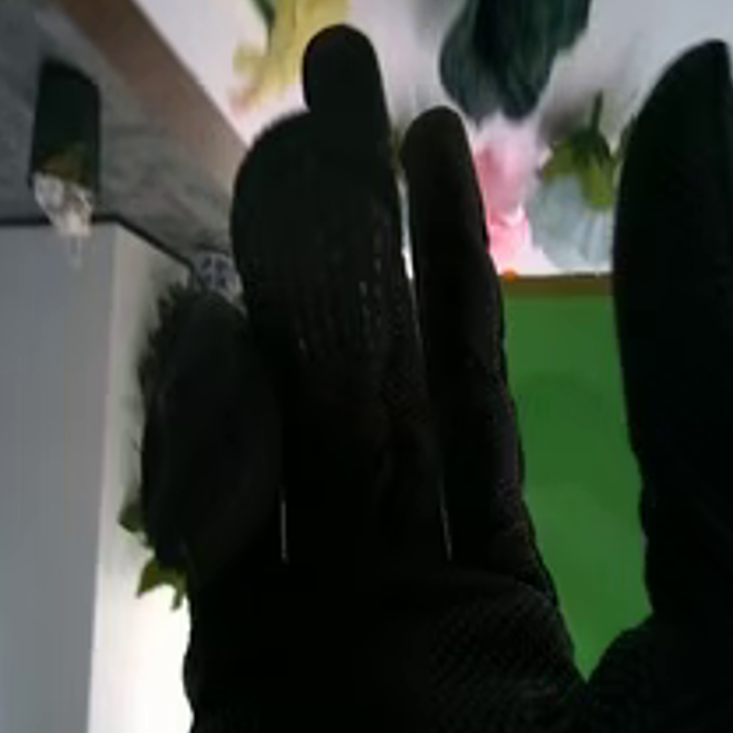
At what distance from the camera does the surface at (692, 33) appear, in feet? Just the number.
0.4
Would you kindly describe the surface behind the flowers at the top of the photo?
A plain, whitish surface
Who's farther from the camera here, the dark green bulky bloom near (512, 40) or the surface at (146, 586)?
surface at (146, 586)
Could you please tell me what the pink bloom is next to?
The pink bloom is next to a pale blue bloom.
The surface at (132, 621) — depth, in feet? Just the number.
8.8
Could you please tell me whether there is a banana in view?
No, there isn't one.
